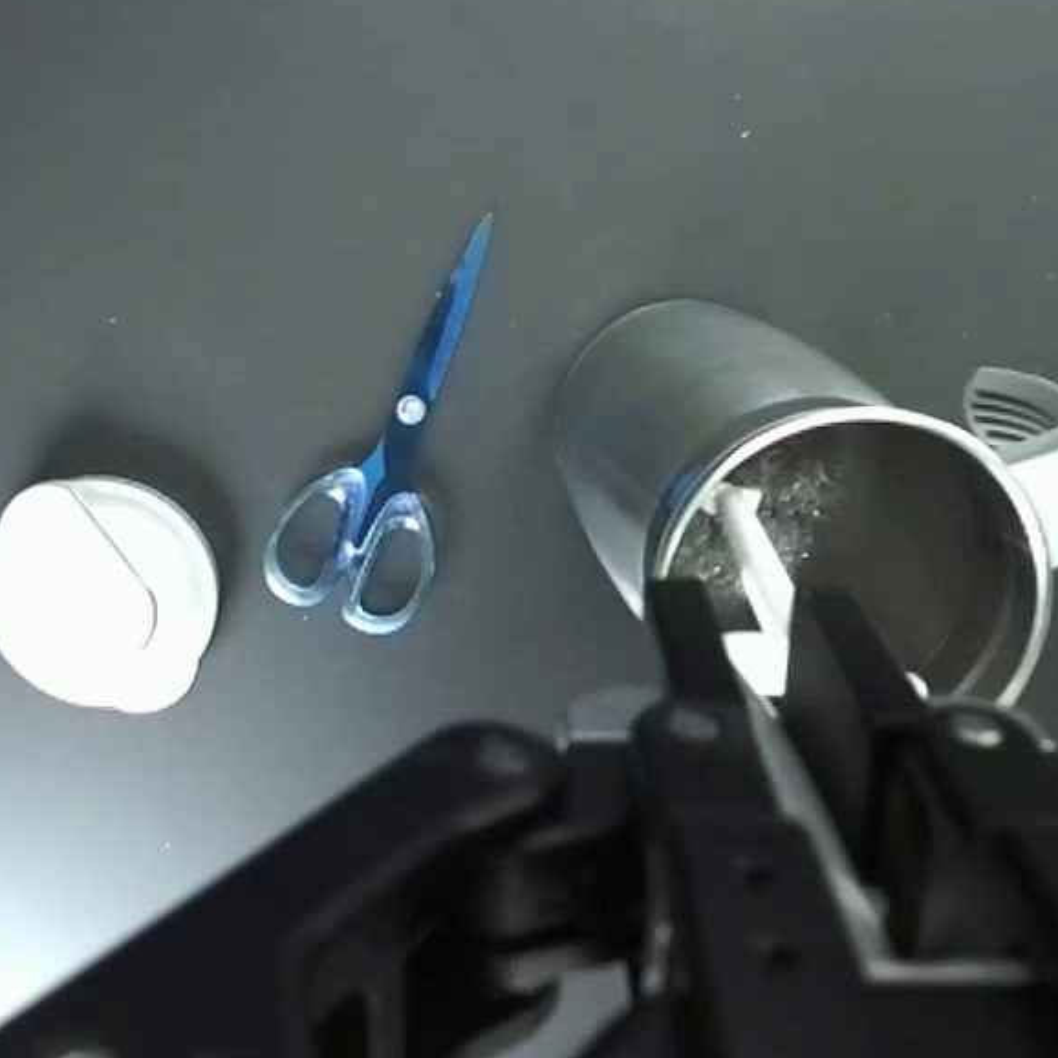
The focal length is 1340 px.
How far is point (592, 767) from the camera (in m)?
0.13
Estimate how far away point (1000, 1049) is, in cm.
8.9
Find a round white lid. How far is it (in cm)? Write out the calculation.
Location: (97, 561)
Edge pixels: (83, 706), (113, 479)
Span in the image = sqrt((113 - 83)^2 + (706 - 479)^2) = 229 px
Real span: about 8.9 cm
Distance = focal length * real span / span in the image = 1340 * 8.9 / 229 = 52.1 cm
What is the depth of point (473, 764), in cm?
11.8
